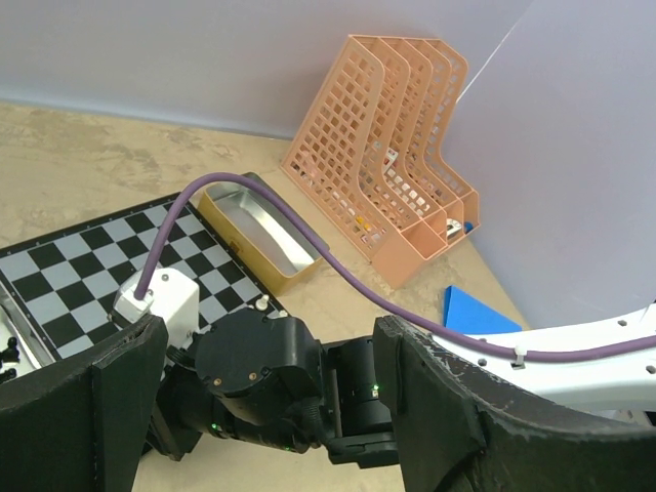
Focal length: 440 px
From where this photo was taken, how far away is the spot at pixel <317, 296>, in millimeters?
678mm
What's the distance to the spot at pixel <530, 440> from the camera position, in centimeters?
5.8cm
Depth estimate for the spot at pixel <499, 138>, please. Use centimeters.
100.1cm
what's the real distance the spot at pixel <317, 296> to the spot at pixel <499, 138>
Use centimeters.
60.0cm
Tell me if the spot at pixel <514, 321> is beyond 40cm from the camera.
Yep
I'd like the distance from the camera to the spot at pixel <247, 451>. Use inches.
19.0in
